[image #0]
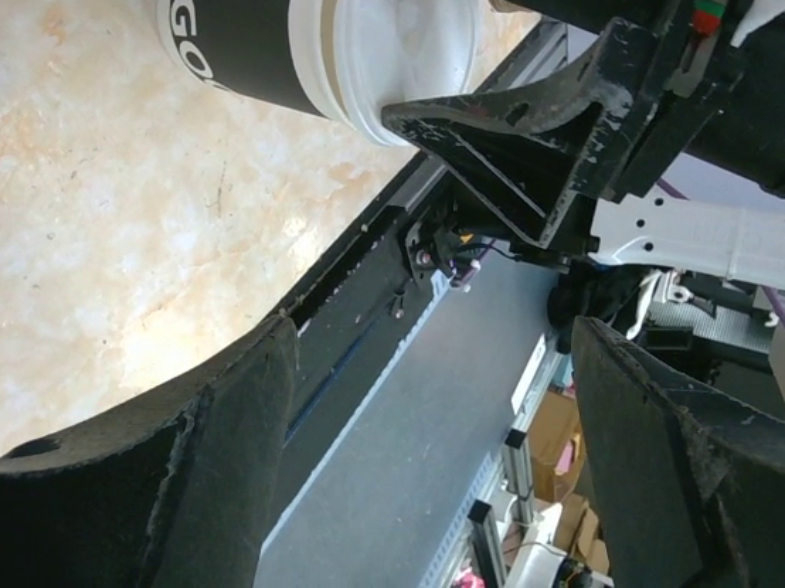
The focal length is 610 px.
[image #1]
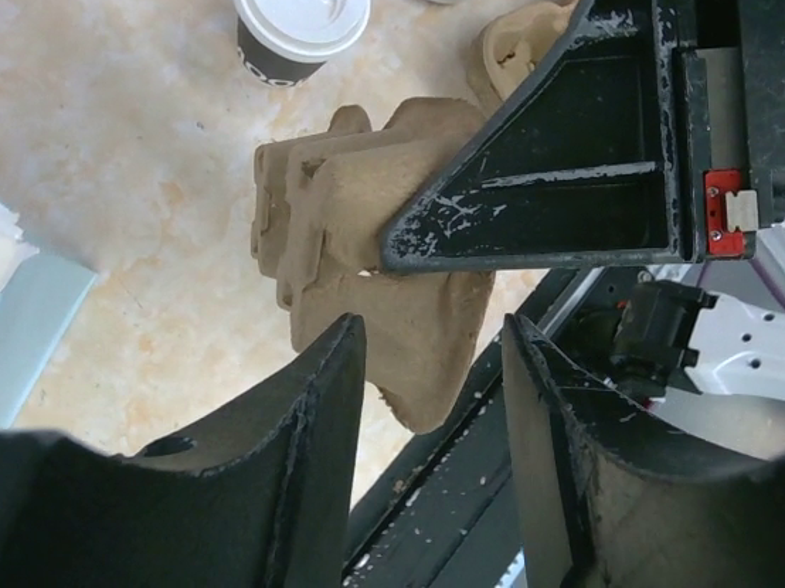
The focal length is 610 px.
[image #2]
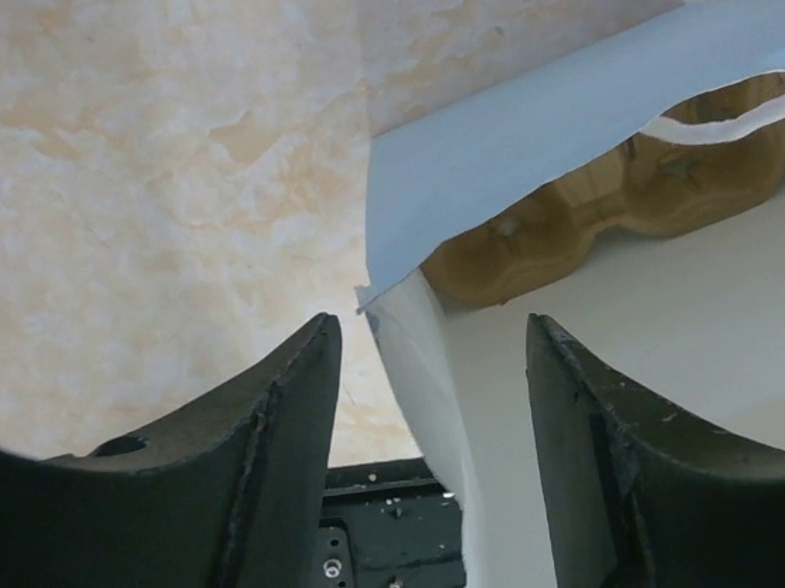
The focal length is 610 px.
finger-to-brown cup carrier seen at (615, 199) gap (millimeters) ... 227
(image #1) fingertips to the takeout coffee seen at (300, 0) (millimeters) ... 316
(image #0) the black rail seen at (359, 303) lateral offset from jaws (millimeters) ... 59 left
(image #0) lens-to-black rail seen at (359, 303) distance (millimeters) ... 492
